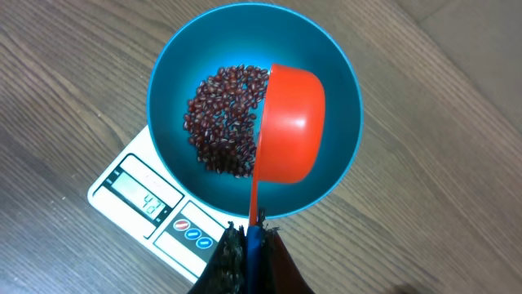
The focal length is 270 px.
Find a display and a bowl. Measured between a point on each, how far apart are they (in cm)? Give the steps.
Display: at (136, 194), depth: about 25.4 cm
Bowl: at (259, 35), depth: about 23.5 cm
Gap in the image plane: about 18.8 cm
Depth gap = 25.4 - 23.5 = 1.9 cm
Straight-line distance = sqrt(gap in the image plane^2 + depth gap^2) = sqrt(18.8^2 + 1.9^2) = 18.9 cm
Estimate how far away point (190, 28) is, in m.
0.198
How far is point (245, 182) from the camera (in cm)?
25.2
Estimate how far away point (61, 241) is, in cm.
25.3
